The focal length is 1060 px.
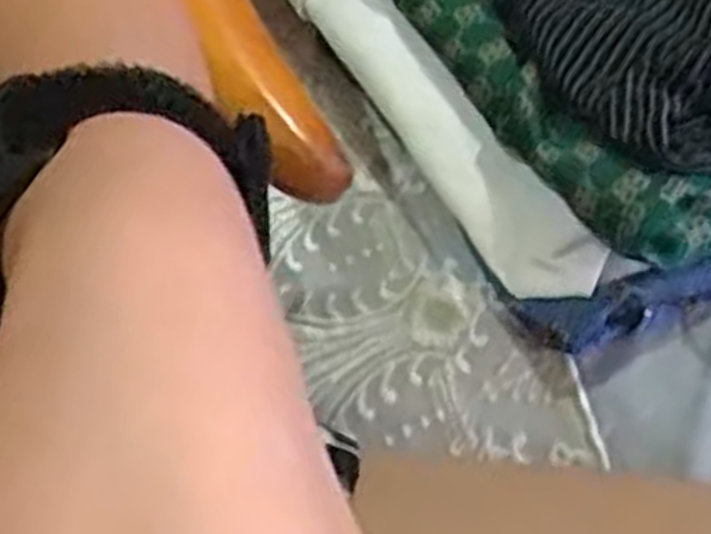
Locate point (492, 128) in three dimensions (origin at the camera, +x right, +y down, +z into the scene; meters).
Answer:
(0.057, -0.058, 0.438)

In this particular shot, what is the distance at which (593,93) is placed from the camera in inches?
15.31

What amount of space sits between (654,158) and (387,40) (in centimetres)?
15.2

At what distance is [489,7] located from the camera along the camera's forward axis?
44.5 cm

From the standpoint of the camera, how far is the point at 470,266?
444 mm

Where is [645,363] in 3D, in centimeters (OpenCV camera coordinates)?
(11.4, 3.8, 41.4)

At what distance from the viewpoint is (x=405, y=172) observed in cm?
47.3

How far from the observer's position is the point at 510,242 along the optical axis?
0.427 m

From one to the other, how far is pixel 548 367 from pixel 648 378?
0.128ft

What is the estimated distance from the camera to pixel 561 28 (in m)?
0.412

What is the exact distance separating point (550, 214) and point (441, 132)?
0.210 feet

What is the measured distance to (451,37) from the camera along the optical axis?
44.8 cm

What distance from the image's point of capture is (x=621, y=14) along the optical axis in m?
0.415

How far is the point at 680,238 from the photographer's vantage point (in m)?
0.371

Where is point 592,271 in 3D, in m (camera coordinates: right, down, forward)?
(0.091, 0.002, 0.407)

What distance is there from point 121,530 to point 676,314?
34.4cm
